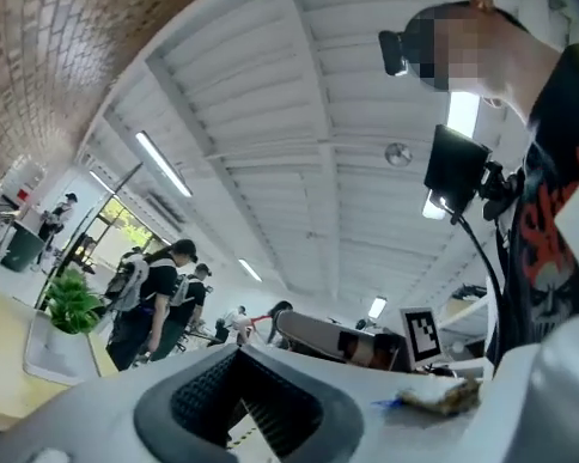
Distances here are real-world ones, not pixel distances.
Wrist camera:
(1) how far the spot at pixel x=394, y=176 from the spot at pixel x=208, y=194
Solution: 2.99 m
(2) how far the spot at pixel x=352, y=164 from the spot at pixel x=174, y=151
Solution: 2.66 m
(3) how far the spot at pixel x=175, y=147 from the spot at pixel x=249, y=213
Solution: 1.67 m
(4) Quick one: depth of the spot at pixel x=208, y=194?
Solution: 3.22 m
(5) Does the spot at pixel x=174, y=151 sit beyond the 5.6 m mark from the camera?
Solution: no
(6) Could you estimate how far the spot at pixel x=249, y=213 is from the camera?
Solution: 3.15 m
